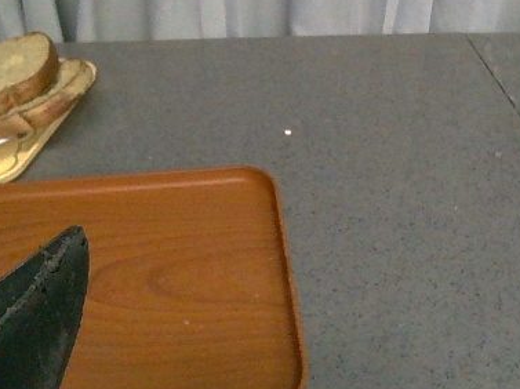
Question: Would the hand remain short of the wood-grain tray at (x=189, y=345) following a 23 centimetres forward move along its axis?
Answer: No.

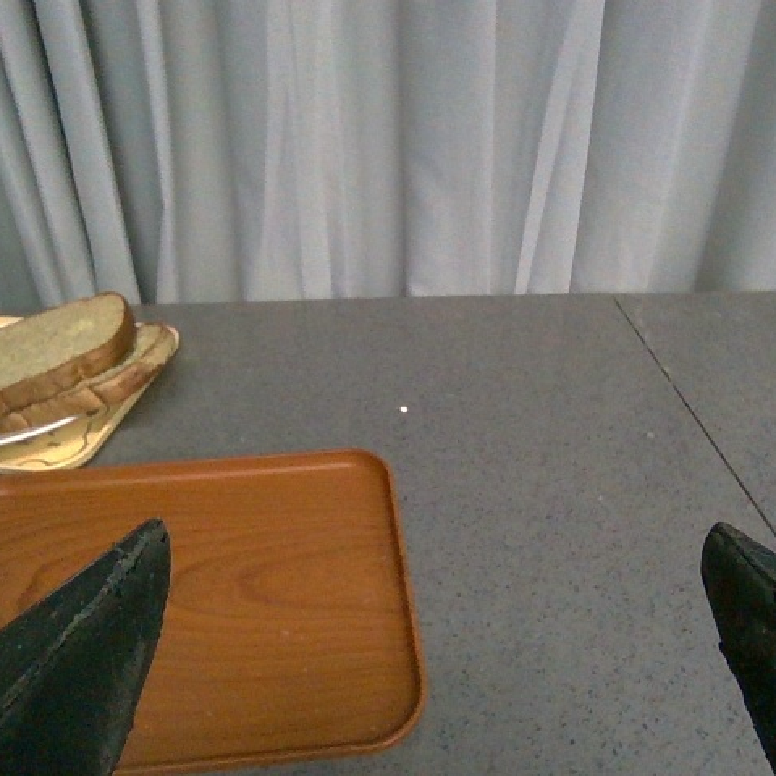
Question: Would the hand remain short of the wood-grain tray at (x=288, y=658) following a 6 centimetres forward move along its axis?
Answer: Yes.

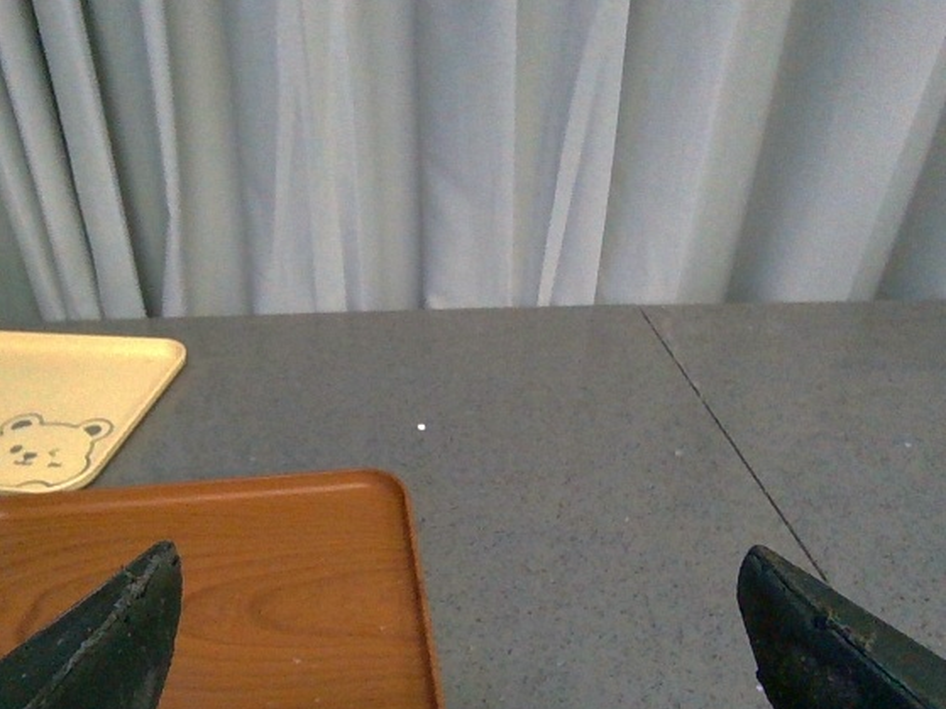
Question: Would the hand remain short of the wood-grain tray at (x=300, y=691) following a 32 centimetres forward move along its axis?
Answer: No.

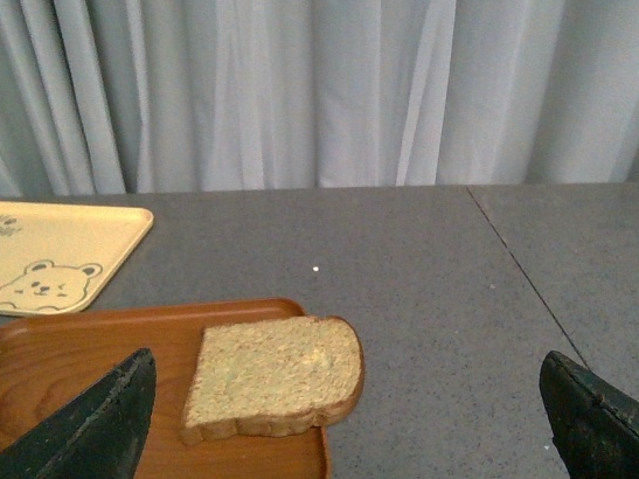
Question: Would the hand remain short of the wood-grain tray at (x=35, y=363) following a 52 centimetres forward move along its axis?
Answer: No.

